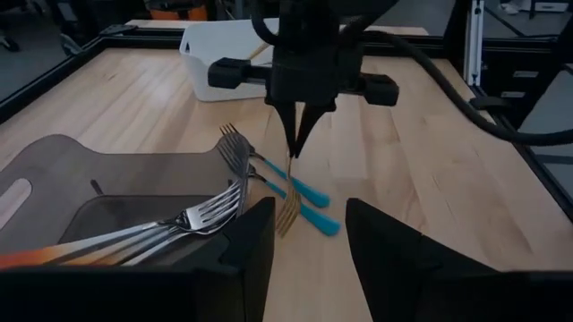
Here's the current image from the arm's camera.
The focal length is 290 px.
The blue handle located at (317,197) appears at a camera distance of 12 inches.
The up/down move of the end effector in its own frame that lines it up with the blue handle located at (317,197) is 3 inches down.
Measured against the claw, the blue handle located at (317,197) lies right.
